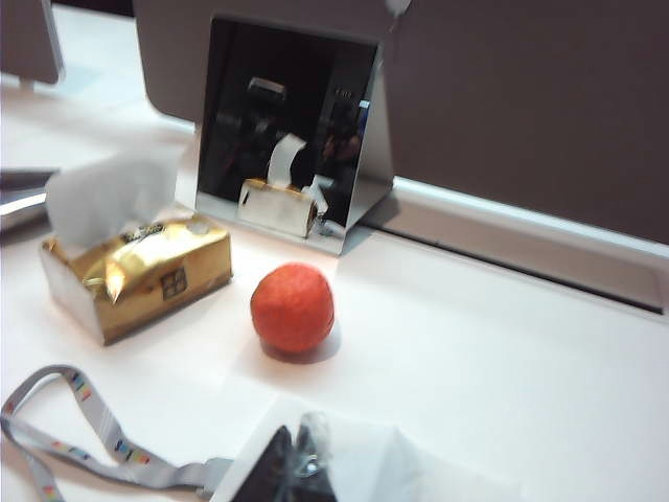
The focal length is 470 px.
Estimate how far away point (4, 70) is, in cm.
90.5
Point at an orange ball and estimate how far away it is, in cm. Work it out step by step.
Location: (291, 300)
Opposite edges: (278, 267), (306, 350)
Size in the image = √((306 - 278)² + (350 - 267)²) = 88 px
True size ≈ 7.1 cm
Distance from the camera = focal length · true size / size in the image = 470 · 7.1 / 88 = 37.9 cm
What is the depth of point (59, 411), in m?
0.34
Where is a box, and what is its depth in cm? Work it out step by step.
Location: (154, 269)
Opposite edges: (132, 233), (147, 321)
Size in the image = √((147 - 132)² + (321 - 233)²) = 89 px
True size ≈ 7.8 cm
Distance from the camera = focal length · true size / size in the image = 470 · 7.8 / 89 = 41.2 cm
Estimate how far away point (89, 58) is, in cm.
113.7
